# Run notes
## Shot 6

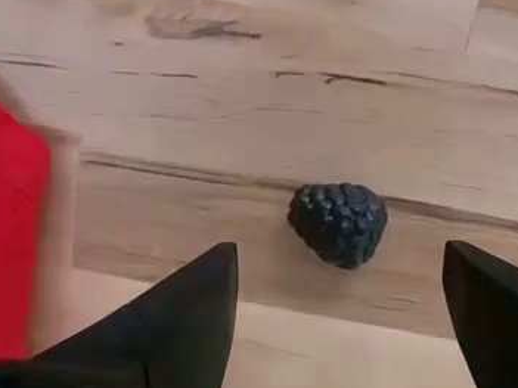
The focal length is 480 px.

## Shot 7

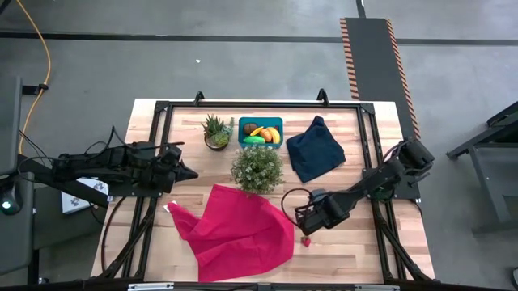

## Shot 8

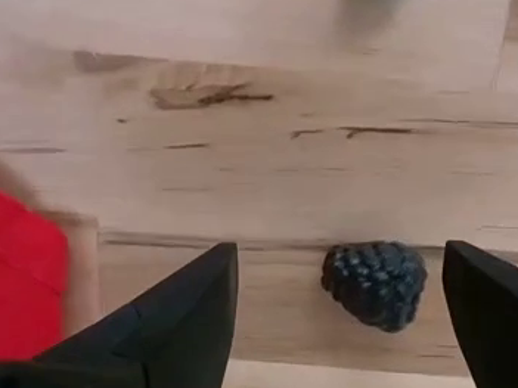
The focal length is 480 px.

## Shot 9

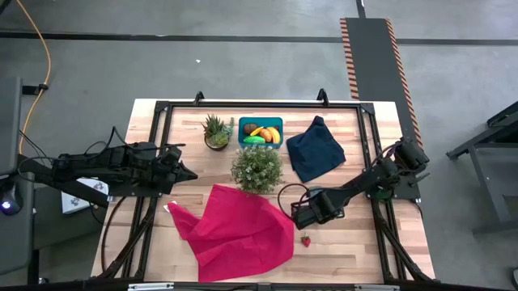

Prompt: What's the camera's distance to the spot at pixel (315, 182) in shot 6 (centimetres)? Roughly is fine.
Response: 14 centimeters.

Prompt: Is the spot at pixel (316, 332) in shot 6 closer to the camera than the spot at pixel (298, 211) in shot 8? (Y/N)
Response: N.

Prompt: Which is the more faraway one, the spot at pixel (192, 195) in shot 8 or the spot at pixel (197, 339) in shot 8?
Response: The spot at pixel (192, 195) in shot 8.

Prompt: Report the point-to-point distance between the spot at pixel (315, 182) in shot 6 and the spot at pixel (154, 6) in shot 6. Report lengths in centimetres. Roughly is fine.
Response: 7 centimeters.

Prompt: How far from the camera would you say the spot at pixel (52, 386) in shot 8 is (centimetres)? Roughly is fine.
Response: 4 centimeters.

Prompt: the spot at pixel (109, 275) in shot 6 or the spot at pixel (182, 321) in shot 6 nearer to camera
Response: The spot at pixel (182, 321) in shot 6.

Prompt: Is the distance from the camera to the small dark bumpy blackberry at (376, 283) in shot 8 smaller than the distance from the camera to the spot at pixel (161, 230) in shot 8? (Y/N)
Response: Y.

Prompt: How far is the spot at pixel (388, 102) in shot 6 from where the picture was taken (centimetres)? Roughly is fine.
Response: 13 centimeters.

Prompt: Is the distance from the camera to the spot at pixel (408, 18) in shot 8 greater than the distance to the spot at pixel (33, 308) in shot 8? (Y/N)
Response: N.

